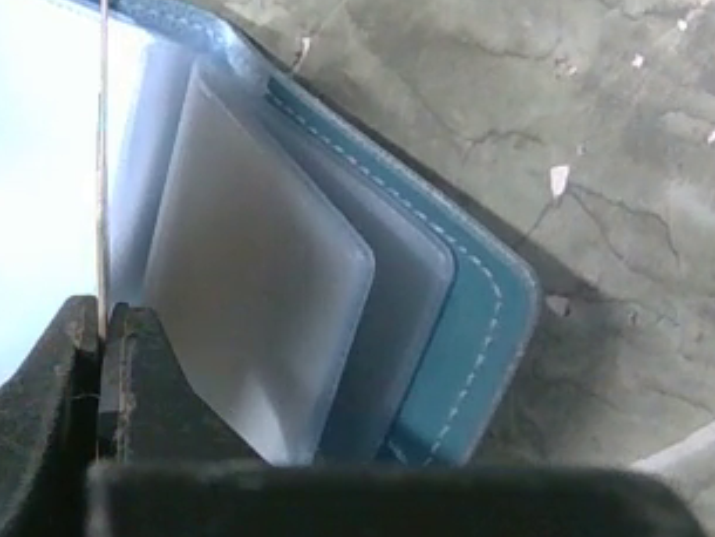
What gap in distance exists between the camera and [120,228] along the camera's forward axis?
186mm

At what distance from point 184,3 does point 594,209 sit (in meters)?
0.081

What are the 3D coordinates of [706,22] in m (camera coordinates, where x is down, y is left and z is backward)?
(-0.029, -0.040, -0.128)

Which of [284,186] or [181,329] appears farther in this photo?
[181,329]

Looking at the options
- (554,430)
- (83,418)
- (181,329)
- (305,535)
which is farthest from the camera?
(181,329)

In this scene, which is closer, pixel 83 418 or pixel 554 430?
pixel 83 418

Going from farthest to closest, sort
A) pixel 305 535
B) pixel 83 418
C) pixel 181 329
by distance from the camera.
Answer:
pixel 181 329
pixel 83 418
pixel 305 535

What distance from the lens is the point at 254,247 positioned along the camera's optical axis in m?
0.168

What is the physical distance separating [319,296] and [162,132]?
0.044 meters

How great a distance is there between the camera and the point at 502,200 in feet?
0.494

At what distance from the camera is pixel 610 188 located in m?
0.140

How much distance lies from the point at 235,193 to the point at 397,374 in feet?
0.130

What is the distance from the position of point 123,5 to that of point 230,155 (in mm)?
36

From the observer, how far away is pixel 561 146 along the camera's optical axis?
0.470 ft

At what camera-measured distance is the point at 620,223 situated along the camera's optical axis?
0.462 ft

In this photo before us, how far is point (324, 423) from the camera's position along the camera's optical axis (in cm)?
16.6

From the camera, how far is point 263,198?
16.5 centimetres

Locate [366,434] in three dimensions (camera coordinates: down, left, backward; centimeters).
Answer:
(2.6, -0.1, -16.3)

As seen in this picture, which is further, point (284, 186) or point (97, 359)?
point (284, 186)

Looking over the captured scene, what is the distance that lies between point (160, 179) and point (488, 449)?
72mm

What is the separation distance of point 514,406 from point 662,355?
0.025 metres

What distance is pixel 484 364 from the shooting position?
0.494 ft

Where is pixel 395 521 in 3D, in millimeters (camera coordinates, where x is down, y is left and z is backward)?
(8, -1, -35)
